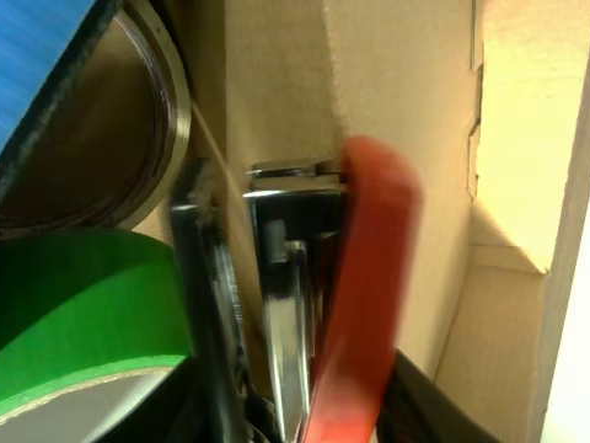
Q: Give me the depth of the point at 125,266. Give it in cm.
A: 10.8
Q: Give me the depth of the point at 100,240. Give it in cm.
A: 11.1
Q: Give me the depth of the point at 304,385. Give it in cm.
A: 7.2
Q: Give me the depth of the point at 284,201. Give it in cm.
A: 6.4
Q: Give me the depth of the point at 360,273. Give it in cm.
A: 6.4
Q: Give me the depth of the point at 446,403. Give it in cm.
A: 6.5
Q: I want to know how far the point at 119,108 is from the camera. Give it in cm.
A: 13.4
